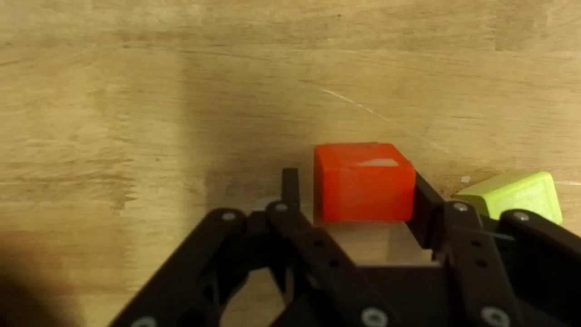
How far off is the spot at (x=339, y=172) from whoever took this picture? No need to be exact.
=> 14 centimetres
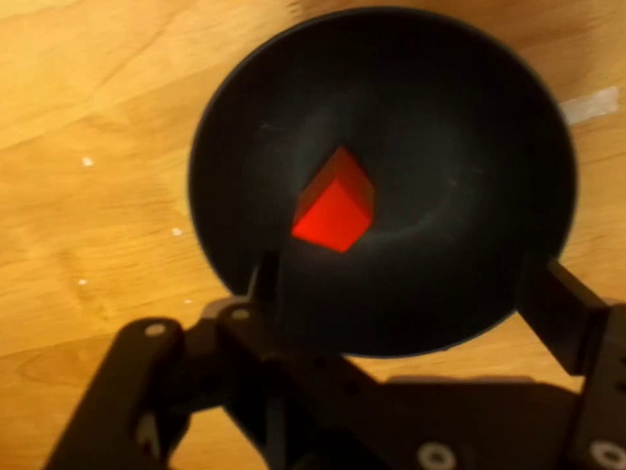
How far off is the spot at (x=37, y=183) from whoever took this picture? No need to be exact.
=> 31 centimetres
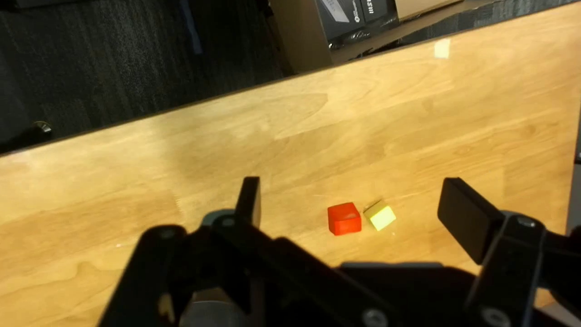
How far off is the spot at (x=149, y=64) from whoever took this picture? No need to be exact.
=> 106 centimetres
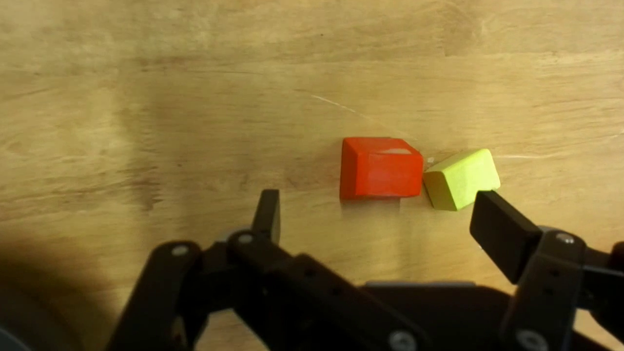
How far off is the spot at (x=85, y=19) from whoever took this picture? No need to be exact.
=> 19 centimetres
